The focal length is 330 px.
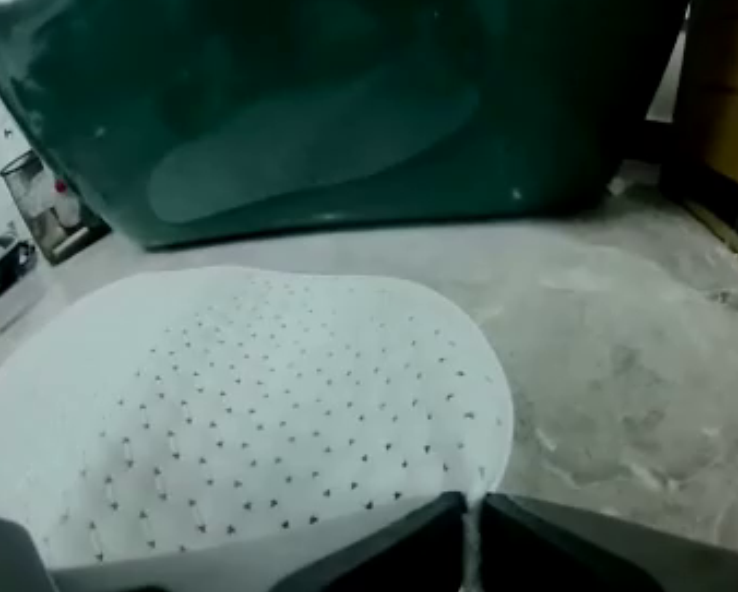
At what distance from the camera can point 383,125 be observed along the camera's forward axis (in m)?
0.324

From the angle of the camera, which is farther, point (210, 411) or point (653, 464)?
point (210, 411)

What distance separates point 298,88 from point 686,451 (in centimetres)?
42.1

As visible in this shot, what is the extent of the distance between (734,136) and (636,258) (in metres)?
0.238

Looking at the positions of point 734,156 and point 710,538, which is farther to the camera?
point 734,156

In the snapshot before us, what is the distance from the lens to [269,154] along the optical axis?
372 millimetres

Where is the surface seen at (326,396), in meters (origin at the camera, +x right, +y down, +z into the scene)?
(-0.025, 0.055, 0.186)

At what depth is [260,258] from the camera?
40.0cm

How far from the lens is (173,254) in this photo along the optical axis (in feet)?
1.625

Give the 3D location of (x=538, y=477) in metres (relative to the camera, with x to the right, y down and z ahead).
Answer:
(0.074, 0.084, 0.124)

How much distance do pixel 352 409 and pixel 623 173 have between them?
0.676 m

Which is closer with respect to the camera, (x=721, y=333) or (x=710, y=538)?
(x=710, y=538)

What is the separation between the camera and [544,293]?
0.238 meters

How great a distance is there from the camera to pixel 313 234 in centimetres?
42.6

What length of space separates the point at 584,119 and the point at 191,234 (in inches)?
20.33

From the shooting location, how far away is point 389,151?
340 mm

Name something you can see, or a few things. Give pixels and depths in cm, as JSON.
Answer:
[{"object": "mat", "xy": [230, 394], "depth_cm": 20.2}]

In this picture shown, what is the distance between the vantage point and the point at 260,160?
1.246 feet
